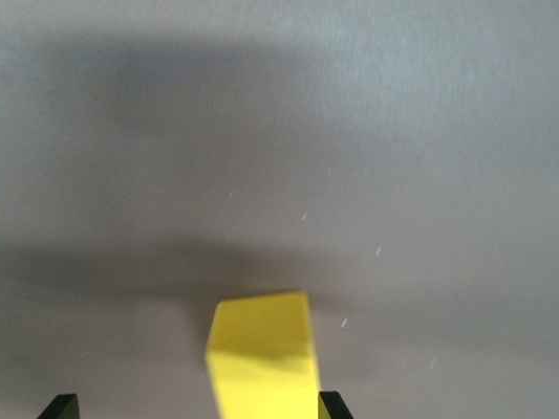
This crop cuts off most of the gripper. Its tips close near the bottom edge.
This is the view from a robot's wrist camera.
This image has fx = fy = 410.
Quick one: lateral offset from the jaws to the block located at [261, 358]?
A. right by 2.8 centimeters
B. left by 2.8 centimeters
A. right by 2.8 centimeters

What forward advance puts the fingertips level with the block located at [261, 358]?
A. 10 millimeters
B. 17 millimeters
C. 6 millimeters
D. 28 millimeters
D. 28 millimeters

